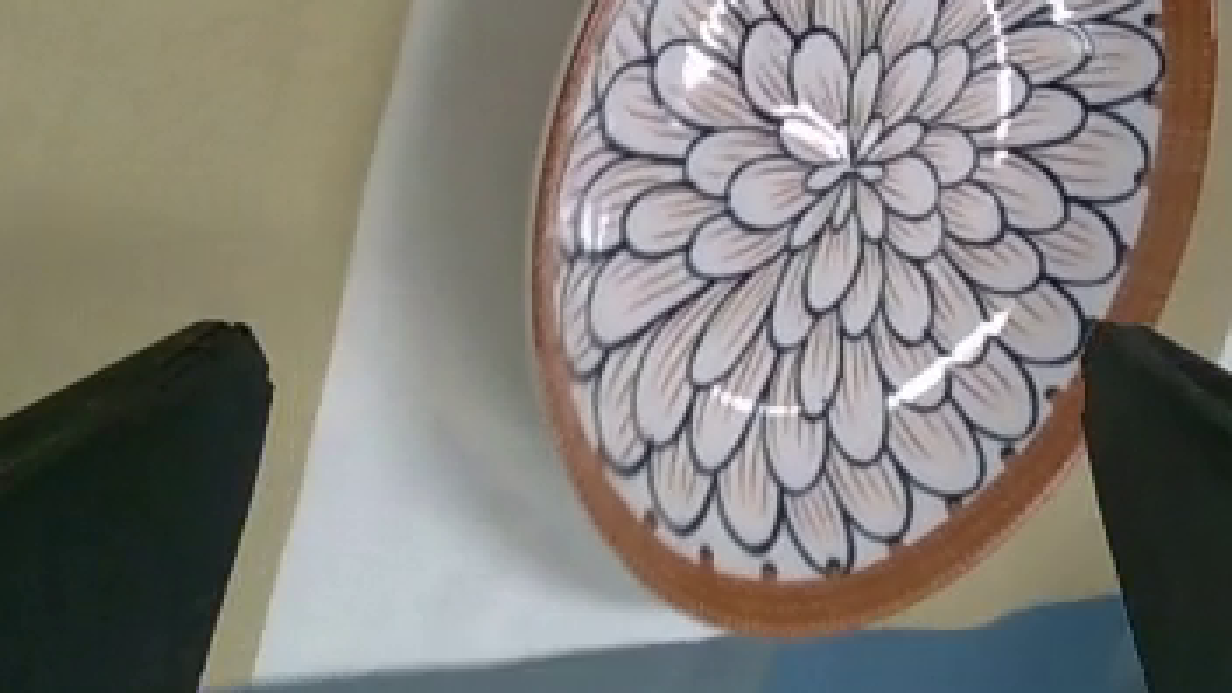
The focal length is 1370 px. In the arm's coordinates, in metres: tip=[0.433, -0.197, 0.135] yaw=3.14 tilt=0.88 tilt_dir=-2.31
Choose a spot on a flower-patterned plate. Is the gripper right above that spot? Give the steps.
Flower-patterned plate: pixel (880, 120)
Going straight down, the gripper lands at: (279, 158)
Offset right in the image ≈ 0.139 m
Offset up in the image ≈ -0.014 m (as if seen from straight overhead; perspective puts the point's pixel above the landing spot)
Image right, in the arm's axes = (cos(yaw), sin(yaw)) = (cos(3.14), sin(3.14)) = (-1.000, 0.002)
Image up, in the arm's axes = (-sin(yaw), cos(yaw)) = (-0.002, -1.000)
Move = offset right × image right + offset up × image up = 0.139 × (-1.000, 0.002) + (-0.014) × (-0.002, -1.000) = (-0.139, 0.014) m
Target = tip + move = (0.433, -0.197) + (-0.139, 0.014) = (0.294, -0.183) m
Length of the move = √((-0.139)² + 0.014²) = 0.140 m
Lined up (within 0.02 m)? 0.140 ≥ 0.02, so no
